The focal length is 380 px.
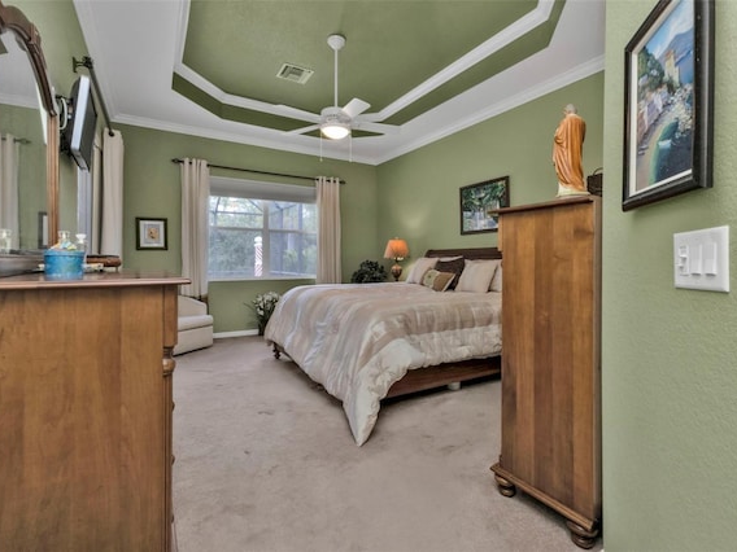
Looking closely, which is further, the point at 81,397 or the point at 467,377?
the point at 467,377

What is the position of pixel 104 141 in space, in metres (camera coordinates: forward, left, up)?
(4.20, 2.85, 1.45)

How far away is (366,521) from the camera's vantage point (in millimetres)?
1542

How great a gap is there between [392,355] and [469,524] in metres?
1.14

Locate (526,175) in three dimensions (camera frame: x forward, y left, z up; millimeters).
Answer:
(4074, -1711, 1089)

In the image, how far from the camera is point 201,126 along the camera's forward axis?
16.7 feet

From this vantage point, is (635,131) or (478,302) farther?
(478,302)

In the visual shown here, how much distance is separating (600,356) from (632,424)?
1.11ft

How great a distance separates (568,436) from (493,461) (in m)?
0.64

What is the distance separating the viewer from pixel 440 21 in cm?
302

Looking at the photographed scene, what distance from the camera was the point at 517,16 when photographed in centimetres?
293

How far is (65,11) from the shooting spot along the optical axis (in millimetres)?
2403

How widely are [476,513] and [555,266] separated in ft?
3.54

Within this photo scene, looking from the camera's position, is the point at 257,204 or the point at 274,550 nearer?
the point at 274,550

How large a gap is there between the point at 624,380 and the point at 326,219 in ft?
17.0

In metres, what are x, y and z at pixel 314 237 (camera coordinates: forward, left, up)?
(6.05, 0.84, 0.61)

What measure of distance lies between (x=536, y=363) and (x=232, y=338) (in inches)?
180

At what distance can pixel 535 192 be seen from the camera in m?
3.97

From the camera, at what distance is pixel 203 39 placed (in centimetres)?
330

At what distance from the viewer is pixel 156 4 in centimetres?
266

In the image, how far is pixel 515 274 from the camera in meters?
1.69

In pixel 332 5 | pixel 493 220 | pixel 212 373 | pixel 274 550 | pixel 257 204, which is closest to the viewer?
pixel 274 550

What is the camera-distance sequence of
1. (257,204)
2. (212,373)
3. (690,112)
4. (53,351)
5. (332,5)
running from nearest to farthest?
(690,112), (53,351), (332,5), (212,373), (257,204)
